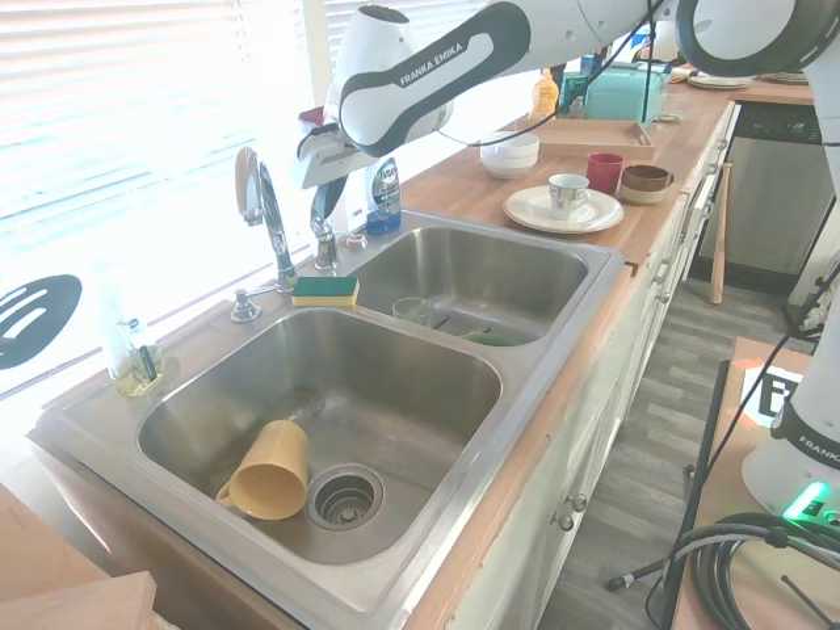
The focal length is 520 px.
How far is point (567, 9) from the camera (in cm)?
52.2
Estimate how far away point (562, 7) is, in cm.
52.2
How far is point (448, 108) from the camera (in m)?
0.708
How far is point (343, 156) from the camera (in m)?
0.809
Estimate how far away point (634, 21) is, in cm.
52.3
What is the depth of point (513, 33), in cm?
52.9
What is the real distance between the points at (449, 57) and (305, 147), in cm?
26.7
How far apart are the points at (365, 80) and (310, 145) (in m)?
0.161
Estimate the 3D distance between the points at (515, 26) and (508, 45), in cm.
1.7
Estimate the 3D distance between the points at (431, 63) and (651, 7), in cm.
22.5
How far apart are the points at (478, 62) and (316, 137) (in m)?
0.285
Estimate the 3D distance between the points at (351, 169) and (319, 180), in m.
0.075
